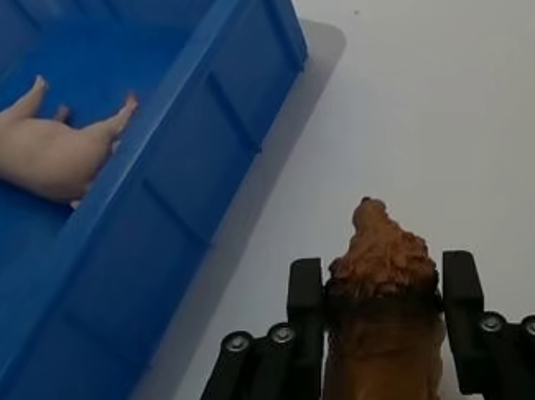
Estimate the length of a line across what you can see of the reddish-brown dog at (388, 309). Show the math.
Real span ≈ 2.7 cm
Endpoints: (330, 307), (440, 312)
Span in pixels = sqrt((440 - 330)^2 + (312 - 307)^2) = 110 px
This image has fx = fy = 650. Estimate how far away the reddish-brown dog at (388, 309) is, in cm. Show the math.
Distance = focal length * real span / span in pixels = 650 * 2.7 / 110 = 16.0 cm
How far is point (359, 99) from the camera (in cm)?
28.8
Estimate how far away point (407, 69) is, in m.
0.293
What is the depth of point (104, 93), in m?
0.317
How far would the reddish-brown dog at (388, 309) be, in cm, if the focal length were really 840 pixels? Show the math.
Distance = focal length * real span / span in pixels = 840 * 2.7 / 110 = 20.6 cm
